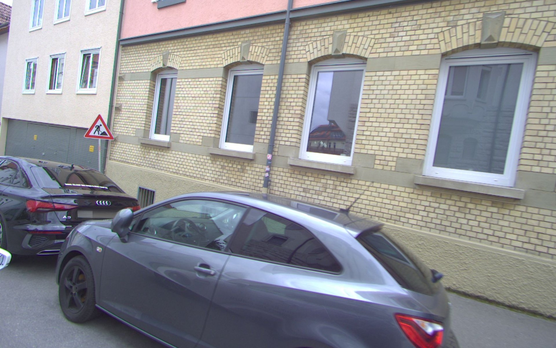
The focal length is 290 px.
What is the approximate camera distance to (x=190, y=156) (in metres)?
7.38

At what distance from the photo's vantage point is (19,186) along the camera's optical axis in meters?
3.95

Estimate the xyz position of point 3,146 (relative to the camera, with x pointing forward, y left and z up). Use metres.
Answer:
(14.75, 14.23, 1.73)

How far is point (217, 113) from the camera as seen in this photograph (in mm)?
6925

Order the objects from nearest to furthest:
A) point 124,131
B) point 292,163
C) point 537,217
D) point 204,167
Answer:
point 537,217 → point 292,163 → point 204,167 → point 124,131

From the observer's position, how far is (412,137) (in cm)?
471

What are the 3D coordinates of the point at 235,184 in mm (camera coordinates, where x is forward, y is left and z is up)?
(6591, 1013, -51)

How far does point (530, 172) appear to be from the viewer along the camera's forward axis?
3.91 m

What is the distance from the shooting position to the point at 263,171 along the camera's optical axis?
6.18 meters

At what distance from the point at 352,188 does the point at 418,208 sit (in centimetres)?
113

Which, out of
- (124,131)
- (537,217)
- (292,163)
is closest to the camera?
(537,217)

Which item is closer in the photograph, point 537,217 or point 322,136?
point 537,217

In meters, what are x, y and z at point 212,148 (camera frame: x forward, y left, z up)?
(6.97, 1.62, 0.78)

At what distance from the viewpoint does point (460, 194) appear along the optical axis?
431 centimetres

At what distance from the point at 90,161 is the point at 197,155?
5631 millimetres

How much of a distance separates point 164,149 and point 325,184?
4.84 metres

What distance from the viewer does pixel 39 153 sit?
41.6 ft

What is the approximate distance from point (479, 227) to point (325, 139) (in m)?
7.45

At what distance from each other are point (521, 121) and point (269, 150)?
4.18m

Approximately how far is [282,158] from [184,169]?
3.02 meters

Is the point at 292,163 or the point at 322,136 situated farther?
the point at 322,136

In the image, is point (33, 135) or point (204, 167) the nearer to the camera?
point (204, 167)

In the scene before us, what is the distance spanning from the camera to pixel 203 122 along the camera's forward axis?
717cm
